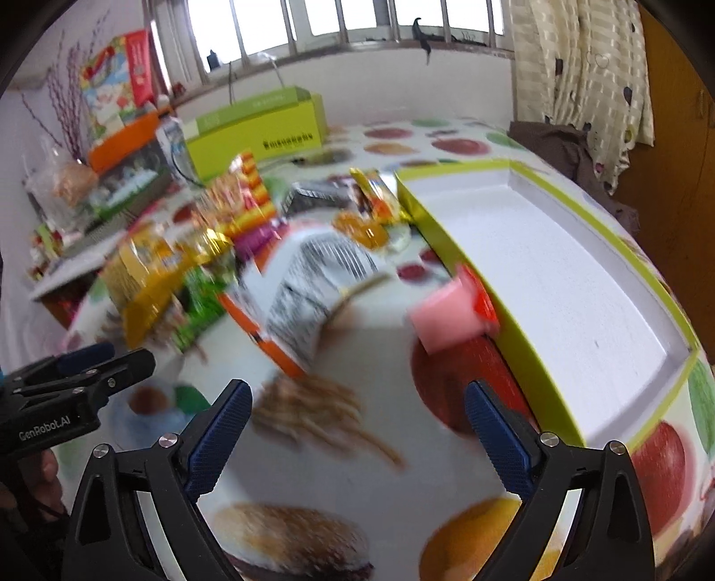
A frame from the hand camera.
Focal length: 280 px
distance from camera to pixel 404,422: 127 millimeters
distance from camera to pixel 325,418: 133 millimeters
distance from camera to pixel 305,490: 109 millimeters
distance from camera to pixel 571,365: 120 millimeters
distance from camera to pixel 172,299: 189 millimeters
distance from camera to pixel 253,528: 95 millimeters
